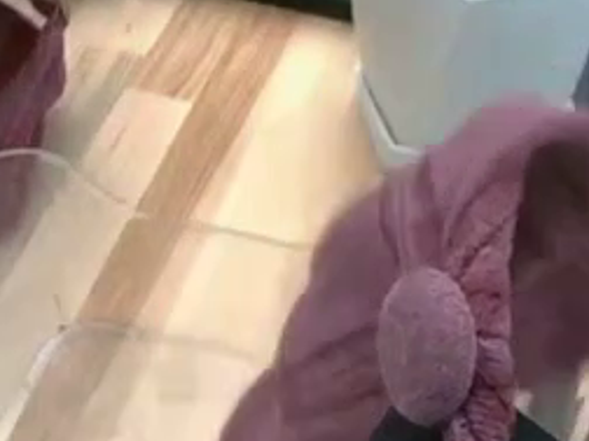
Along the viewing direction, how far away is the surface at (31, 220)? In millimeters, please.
417 mm or so.
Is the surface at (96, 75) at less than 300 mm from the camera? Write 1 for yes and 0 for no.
0
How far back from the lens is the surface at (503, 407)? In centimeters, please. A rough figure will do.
Depth: 8 cm.
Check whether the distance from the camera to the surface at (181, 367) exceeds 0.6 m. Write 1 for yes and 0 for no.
0
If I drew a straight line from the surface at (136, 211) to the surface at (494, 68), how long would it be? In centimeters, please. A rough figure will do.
That's roughly 20 cm.
